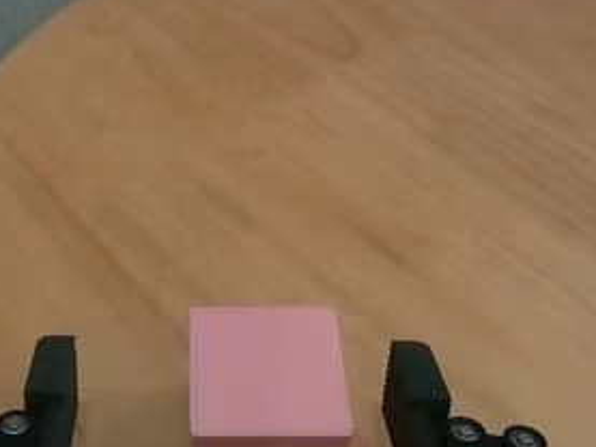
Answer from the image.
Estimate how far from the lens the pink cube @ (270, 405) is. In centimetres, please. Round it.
16cm.
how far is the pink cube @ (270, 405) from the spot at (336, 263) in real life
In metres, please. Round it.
0.07m.
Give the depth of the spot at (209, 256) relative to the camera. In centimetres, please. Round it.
23cm.
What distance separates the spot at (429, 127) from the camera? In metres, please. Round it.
0.27m.
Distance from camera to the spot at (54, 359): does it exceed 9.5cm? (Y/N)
Y.
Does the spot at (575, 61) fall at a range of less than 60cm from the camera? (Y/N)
Y.
